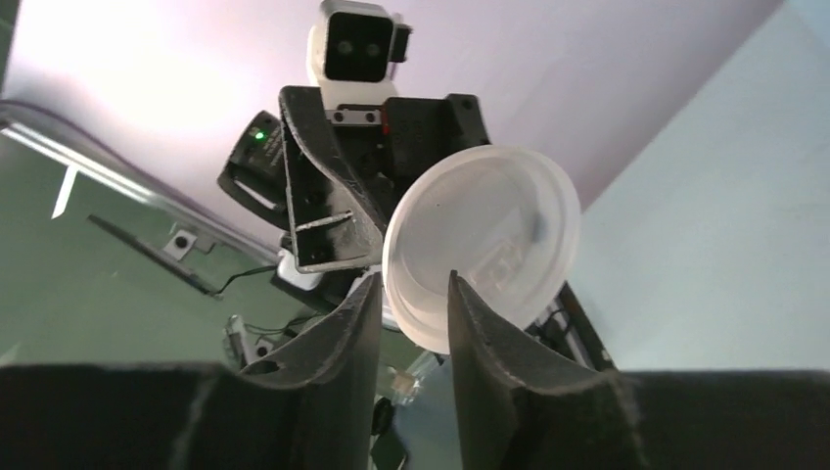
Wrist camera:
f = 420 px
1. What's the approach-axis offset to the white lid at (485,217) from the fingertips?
36 millimetres
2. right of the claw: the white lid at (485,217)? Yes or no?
Yes
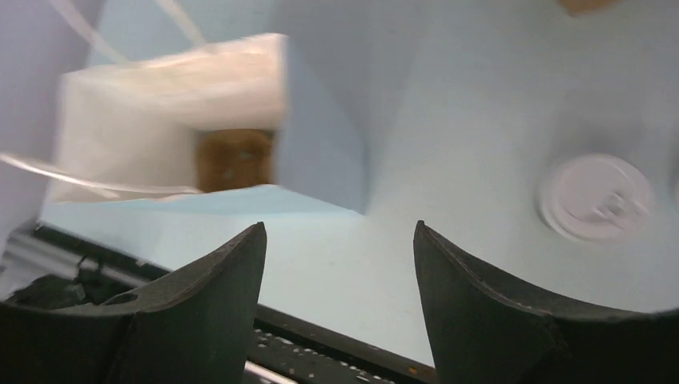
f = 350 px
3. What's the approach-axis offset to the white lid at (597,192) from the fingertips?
115 millimetres
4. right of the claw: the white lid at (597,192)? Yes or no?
Yes
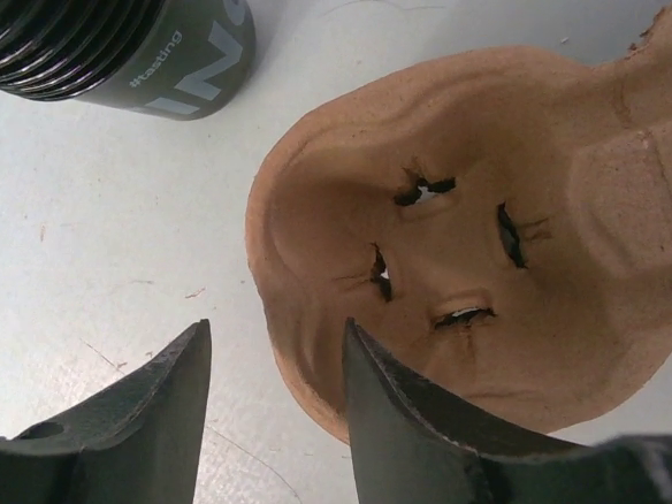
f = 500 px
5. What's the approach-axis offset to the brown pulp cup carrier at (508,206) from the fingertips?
29 millimetres
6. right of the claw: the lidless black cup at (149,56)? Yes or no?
No
